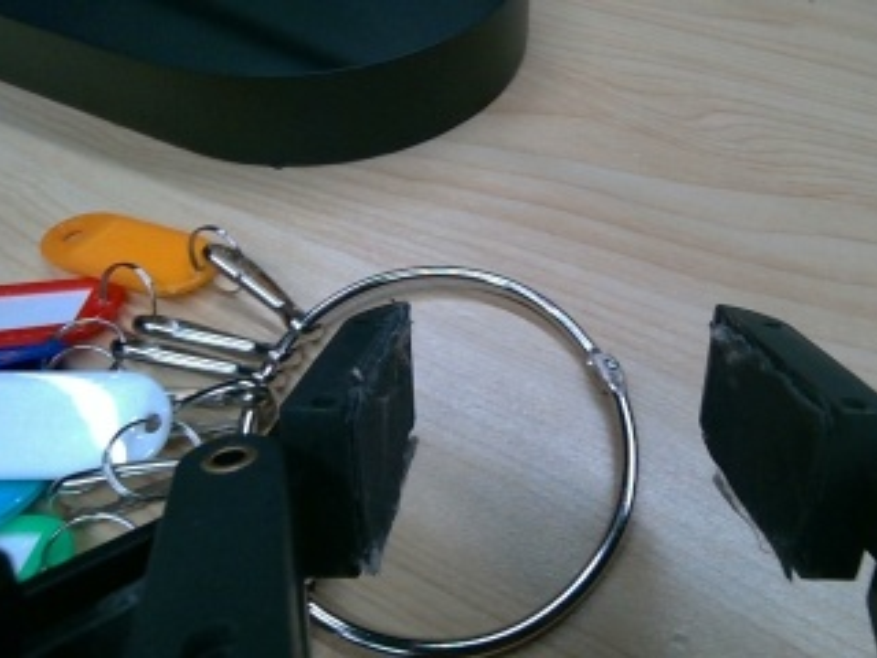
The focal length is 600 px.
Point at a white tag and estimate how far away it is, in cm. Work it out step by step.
Location: (26, 426)
Opposite edges: (52, 371), (52, 478)
Size in pixels = 478 - 371 = 107 px
Physical size ≈ 2.2 cm
Distance = focal length * physical size / size in pixels = 600 * 2.2 / 107 = 12.3 cm
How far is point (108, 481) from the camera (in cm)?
11.2
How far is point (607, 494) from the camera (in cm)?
12.7
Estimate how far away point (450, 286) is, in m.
0.157
